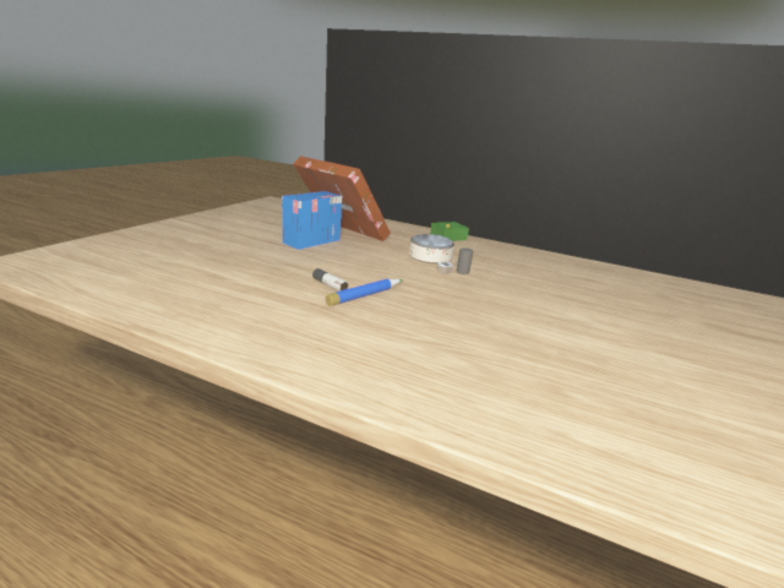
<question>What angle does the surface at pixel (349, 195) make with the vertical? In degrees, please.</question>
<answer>~38 deg</answer>
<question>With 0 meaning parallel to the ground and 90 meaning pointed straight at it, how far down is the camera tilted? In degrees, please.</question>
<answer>~24 deg</answer>
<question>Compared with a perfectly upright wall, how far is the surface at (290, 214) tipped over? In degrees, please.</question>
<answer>~0 deg</answer>
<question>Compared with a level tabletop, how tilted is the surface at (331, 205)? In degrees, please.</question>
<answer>~90 deg</answer>
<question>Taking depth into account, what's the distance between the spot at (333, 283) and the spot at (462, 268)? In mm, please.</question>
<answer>~244 millimetres</answer>
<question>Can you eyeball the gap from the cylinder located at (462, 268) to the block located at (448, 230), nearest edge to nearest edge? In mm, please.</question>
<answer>~171 millimetres</answer>
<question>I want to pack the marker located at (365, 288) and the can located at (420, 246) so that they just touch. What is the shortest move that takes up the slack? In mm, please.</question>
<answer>~121 millimetres</answer>
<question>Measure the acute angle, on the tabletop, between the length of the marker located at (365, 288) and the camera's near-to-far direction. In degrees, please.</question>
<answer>~44 deg</answer>
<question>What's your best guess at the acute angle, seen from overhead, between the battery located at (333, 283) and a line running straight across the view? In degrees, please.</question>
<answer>~42 deg</answer>
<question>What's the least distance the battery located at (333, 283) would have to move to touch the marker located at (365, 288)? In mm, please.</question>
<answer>~16 millimetres</answer>
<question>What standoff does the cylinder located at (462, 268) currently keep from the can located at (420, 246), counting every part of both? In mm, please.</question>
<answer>~33 millimetres</answer>
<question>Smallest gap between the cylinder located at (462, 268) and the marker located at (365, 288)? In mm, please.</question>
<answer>~128 millimetres</answer>
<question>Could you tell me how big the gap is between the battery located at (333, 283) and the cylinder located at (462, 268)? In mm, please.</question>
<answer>~221 millimetres</answer>
